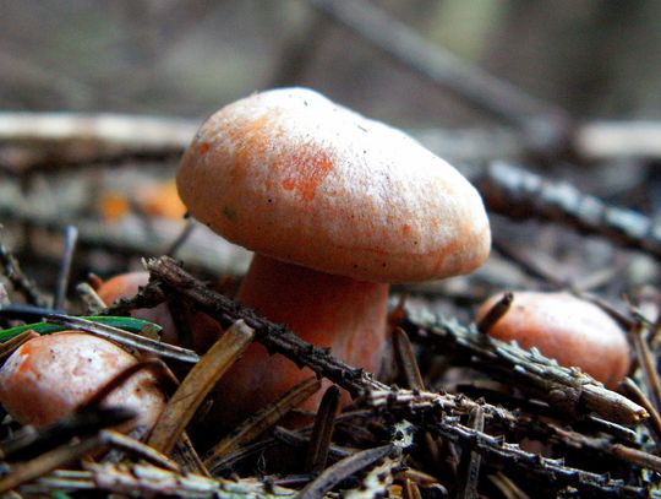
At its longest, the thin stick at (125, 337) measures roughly 2.1 cm.
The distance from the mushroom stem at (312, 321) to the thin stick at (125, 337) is 3.1 cm.
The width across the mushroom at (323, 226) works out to 4.3 cm.
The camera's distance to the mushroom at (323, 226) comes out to 11.9 cm.
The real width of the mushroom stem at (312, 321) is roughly 2.6 cm.
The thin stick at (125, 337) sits 12.0 cm from the camera.
